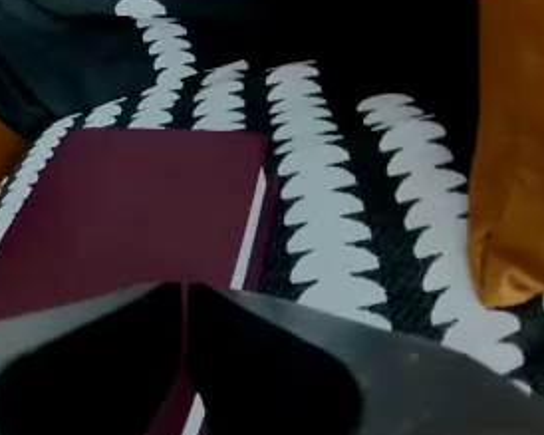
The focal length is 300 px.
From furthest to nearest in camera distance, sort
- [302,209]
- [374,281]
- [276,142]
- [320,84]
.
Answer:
[320,84]
[276,142]
[302,209]
[374,281]

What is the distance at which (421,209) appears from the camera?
0.596 feet

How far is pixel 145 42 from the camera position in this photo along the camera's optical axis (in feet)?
0.810

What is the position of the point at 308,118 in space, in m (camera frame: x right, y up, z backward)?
(0.031, 0.075, -0.230)

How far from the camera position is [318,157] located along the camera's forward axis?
208 mm

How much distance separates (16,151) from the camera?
0.273 meters

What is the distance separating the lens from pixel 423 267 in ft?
0.551

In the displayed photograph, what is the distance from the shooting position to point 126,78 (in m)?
0.271

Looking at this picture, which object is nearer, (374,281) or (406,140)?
(374,281)

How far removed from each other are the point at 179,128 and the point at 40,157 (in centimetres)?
16.2

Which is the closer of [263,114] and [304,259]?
[304,259]

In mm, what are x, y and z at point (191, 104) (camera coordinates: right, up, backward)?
(-72, 104, -258)

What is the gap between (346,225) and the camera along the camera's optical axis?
7.23 inches

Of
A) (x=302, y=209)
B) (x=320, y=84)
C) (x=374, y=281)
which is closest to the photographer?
(x=374, y=281)

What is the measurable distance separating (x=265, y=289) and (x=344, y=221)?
6.0cm

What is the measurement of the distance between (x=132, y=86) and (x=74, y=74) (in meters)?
0.067

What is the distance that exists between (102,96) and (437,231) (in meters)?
0.333

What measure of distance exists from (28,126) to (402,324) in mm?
405

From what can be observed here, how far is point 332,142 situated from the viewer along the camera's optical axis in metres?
0.214

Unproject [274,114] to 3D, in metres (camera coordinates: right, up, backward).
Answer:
(0.005, 0.083, -0.238)

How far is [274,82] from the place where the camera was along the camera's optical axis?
0.257m

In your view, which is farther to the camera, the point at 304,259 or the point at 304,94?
the point at 304,94

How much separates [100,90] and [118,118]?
4.8cm
